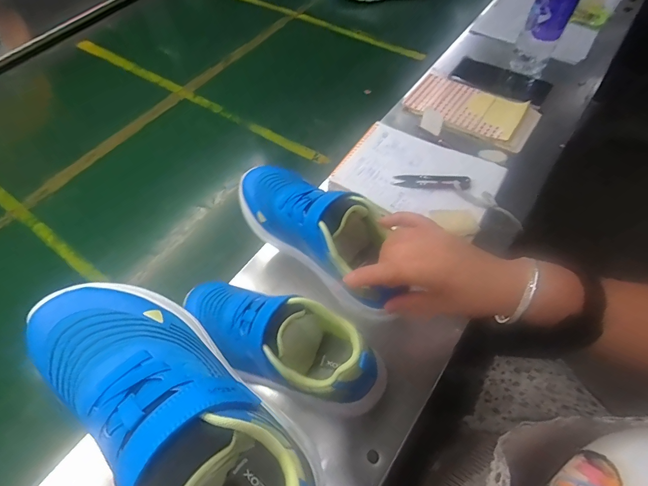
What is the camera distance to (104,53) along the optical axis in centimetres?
78.6

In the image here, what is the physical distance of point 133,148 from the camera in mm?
644

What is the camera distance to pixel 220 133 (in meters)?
0.632

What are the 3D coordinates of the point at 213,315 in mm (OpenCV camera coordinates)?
(-115, 75, 381)

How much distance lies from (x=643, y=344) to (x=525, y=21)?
1.692ft

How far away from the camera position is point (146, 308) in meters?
0.258

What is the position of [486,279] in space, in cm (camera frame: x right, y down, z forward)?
(13.8, 3.1, 30.8)

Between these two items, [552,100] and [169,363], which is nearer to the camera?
[169,363]

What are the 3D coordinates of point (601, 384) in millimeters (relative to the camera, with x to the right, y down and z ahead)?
(342, 175, 449)

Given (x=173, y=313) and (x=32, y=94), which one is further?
(x=32, y=94)

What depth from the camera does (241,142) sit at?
62.7cm

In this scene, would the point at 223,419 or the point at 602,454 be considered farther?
the point at 602,454

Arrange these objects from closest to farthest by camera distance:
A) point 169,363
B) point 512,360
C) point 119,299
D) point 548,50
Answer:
point 169,363 < point 119,299 < point 512,360 < point 548,50

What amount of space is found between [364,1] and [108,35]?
610 millimetres

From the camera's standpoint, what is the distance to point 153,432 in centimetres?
18.8

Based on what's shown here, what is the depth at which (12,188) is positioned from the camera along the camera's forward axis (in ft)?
2.871

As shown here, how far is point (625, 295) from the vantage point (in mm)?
336

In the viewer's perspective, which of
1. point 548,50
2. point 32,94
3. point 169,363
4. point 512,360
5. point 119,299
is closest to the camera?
point 169,363

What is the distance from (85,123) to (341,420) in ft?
3.162

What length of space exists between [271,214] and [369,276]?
0.142m

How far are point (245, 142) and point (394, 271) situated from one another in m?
0.434

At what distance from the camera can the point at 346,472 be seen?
348mm

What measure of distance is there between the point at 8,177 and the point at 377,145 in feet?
2.917
